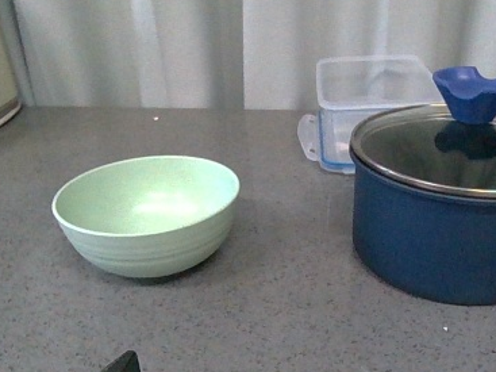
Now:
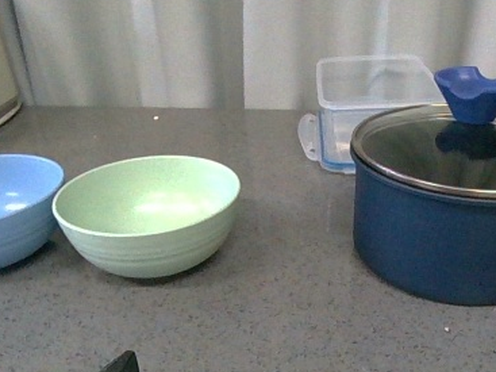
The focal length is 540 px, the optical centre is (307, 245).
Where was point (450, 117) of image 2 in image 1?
[449, 116]
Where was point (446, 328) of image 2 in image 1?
[445, 327]
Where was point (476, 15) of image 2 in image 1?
[475, 15]
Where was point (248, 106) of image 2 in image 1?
[247, 106]
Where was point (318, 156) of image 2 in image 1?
[317, 156]
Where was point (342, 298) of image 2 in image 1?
[341, 297]
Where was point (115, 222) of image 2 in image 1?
[115, 222]
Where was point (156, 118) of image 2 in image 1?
[156, 118]
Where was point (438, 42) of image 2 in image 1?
[438, 42]
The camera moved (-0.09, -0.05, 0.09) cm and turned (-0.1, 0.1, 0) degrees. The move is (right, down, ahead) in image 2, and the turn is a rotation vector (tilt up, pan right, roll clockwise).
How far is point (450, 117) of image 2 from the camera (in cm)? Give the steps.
In image 1: (449, 116)
Lens distortion: small
With the camera's turn undone = (449, 116) rotated by (0.1, -0.1, 0) degrees = (448, 115)
Parallax in x = 448 - 450 = -2 px, too small to triangulate
Estimated depth ≈ 41.7 cm
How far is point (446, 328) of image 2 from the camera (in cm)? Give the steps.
In image 1: (445, 327)
Lens distortion: small
With the camera's turn undone = (445, 327) rotated by (0.1, -0.1, 0) degrees = (444, 326)
Parallax in x = 444 - 446 = -2 px, too small to triangulate
Estimated depth ≈ 34.4 cm
